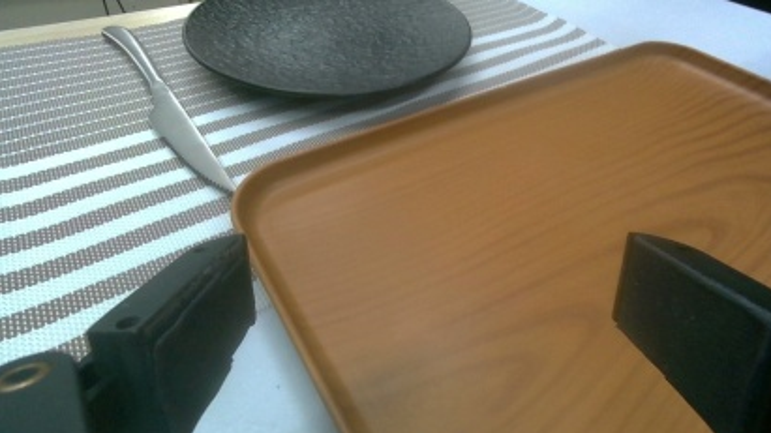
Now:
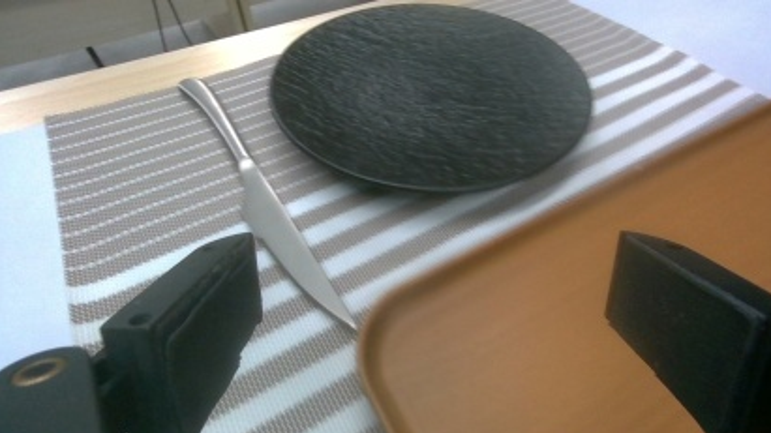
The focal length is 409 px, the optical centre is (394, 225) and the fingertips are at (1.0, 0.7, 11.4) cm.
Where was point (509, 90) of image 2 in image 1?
[401, 21]
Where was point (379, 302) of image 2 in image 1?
[256, 172]
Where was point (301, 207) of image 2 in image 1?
[206, 119]
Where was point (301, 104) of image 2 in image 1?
[214, 40]
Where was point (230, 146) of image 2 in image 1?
[145, 75]
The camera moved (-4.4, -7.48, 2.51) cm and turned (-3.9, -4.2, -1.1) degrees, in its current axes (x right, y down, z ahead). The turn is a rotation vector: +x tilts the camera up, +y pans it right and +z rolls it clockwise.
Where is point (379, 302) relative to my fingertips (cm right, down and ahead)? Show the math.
In image 1: (256, 172)
Lens distortion: small
With the camera's turn undone = (256, 172) rotated by (3.9, 4.2, 1.1) degrees = (289, 143)
Shift in y = 143 - 302 = -159 px
Pixels from centre = 143 - 225 = -82 px
Depth = (focal length * move down - pixels from centre * move ahead) / shift = (409 * (-7.48) - (-82) * 2.51) / (-159) = (-3059.32 - (-205.82)) / (-159) = -2853.5 / (-159) = 17.9 cm
Right of the camera = (x - centre x) * depth / focal length = (379 - 394) * 17.9 / 409 = -0.7 cm
Down from the camera = (y - centre y) * depth / focal length = (302 - 225) * 17.9 / 409 = 3.4 cm
Offset = (right, down, depth) - fingertips = (-0.7, 3.4, 17.9) - (1.0, 0.7, 11.4) = (-1.7, 2.7, 6.5) cm
Between the fingers? no
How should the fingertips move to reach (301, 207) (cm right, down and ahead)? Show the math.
In image 1: (206, 119)
Lens distortion: small
With the camera's turn undone = (206, 119) rotated by (3.9, 4.2, 1.1) degrees = (240, 89)
Shift in y = 89 - 207 = -118 px
Pixels from centre = 89 - 225 = -136 px
Depth = (focal length * move down - pixels from centre * move ahead) / shift = (409 * (-7.48) - (-136) * 2.51) / (-118) = (-3059.32 - (-341.36)) / (-118) = -2717.96 / (-118) = 23.0 cm
Right of the camera = (x - centre x) * depth / focal length = (301 - 394) * 23.0 / 409 = -5.2 cm
Down from the camera = (y - centre y) * depth / focal length = (207 - 225) * 23.0 / 409 = -1.0 cm
Offset = (right, down, depth) - fingertips = (-5.2, -1.0, 23.0) - (1.0, 0.7, 11.4) = (-6.2, -1.7, 11.6) cm
Between the fingers? no
